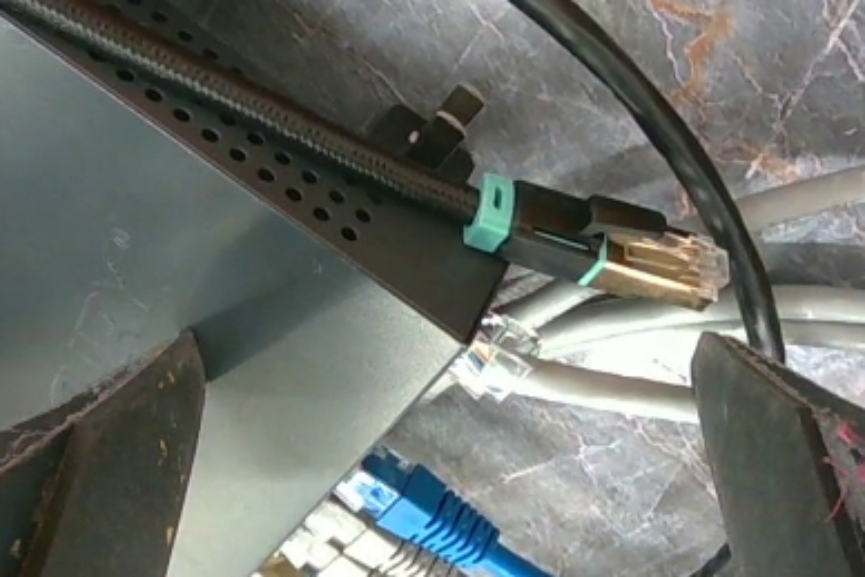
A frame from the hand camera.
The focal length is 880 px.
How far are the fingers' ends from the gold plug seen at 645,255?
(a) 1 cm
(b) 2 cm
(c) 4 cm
(c)
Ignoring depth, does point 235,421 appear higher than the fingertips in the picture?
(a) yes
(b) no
(b)
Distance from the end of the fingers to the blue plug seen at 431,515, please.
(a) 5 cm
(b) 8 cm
(a)
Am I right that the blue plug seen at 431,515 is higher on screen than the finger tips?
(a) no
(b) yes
(a)
